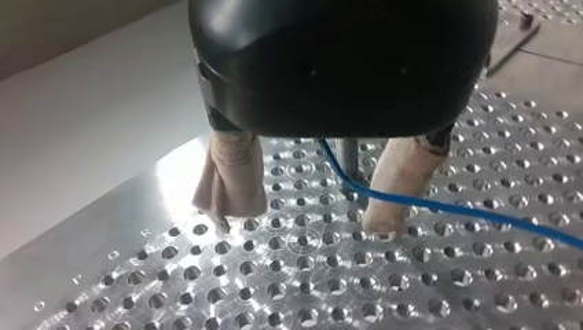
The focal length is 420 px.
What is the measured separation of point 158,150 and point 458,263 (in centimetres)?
136.5

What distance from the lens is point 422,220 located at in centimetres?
21.7

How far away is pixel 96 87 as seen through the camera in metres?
1.821

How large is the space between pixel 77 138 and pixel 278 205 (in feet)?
5.042

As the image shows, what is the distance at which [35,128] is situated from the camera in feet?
5.329

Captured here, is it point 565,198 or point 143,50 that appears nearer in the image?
point 565,198

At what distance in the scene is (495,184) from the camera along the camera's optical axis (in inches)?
9.06

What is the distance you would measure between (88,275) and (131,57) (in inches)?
79.80

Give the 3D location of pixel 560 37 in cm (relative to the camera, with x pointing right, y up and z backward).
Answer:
(21.6, 11.5, -34.2)

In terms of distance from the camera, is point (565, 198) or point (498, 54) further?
point (498, 54)

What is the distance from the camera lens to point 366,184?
0.785ft

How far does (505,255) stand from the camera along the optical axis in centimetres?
19.7

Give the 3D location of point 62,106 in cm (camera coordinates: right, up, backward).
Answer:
(-96.3, 29.5, -172.9)

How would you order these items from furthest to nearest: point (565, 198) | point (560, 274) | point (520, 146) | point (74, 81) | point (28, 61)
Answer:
point (28, 61) → point (74, 81) → point (520, 146) → point (565, 198) → point (560, 274)

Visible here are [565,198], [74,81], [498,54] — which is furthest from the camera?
[74,81]

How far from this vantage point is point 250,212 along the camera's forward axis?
0.152 m

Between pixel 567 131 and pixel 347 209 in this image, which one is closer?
pixel 347 209

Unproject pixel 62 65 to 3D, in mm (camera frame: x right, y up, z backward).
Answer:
(-1131, 546, -2029)

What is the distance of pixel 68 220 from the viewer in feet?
0.805

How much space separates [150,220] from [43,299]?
0.208 feet

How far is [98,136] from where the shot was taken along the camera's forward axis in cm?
153.5

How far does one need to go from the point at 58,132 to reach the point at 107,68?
0.498 meters

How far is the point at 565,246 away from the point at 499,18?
246 millimetres
